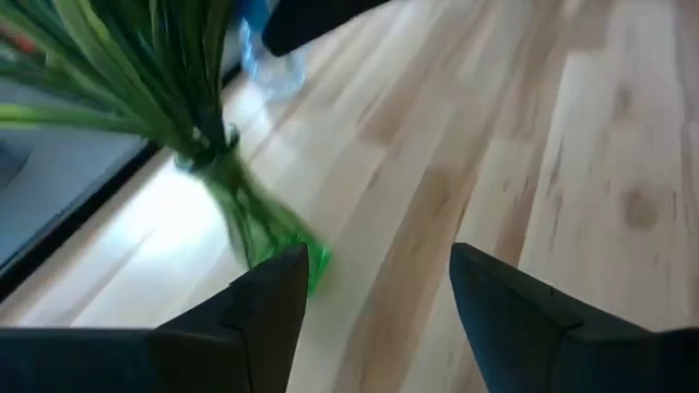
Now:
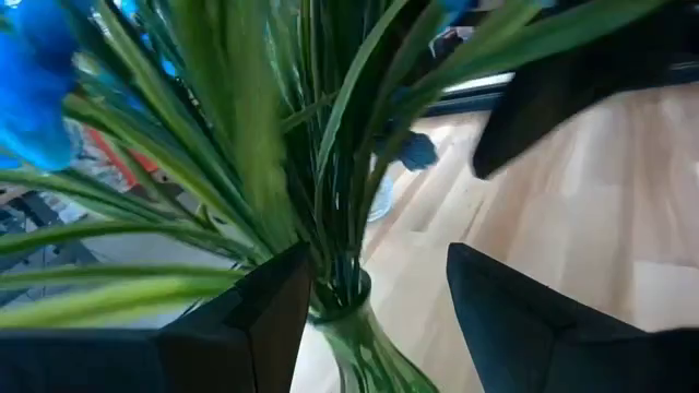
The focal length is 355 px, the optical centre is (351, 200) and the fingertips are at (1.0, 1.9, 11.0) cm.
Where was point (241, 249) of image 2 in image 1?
[108, 102]
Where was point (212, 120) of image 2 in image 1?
out of view
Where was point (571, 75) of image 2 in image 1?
out of view
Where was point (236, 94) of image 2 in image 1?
out of view
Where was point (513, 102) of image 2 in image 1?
out of view
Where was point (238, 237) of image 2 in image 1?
[99, 90]
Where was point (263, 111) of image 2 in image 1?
out of view
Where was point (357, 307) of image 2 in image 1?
[226, 155]
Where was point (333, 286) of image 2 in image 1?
[196, 136]
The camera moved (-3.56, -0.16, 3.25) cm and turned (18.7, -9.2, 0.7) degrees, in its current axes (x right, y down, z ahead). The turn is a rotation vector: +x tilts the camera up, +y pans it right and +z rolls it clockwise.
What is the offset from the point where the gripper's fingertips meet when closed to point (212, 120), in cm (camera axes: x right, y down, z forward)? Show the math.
Same point in image 1: out of view, so can't triangulate
Depth ≈ 11.2 cm
Right of the camera = (x - centre x) × depth / focal length = (212 - 351) × 11.2 / 355 = -4.4 cm
Down from the camera = (y - centre y) × depth / focal length = (120 - 200) × 11.2 / 355 = -2.5 cm
From the fingertips = (right, down, depth) - fingertips = (-4.4, -2.5, 11.2) - (1.0, 1.9, 11.0) = (-5.4, -4.4, 0.2) cm
Between the fingers? no
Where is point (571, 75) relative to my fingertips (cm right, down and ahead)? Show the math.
Same point in image 1: out of view, so can't triangulate
Depth ≈ 11.1 cm
Right of the camera = (x - centre x) × depth / focal length = (571 - 351) × 11.1 / 355 = 6.9 cm
Down from the camera = (y - centre y) × depth / focal length = (75 - 200) × 11.1 / 355 = -3.9 cm
From the fingertips = (right, down, depth) - fingertips = (6.9, -3.9, 11.1) - (1.0, 1.9, 11.0) = (5.9, -5.8, 0.1) cm
Between the fingers? no
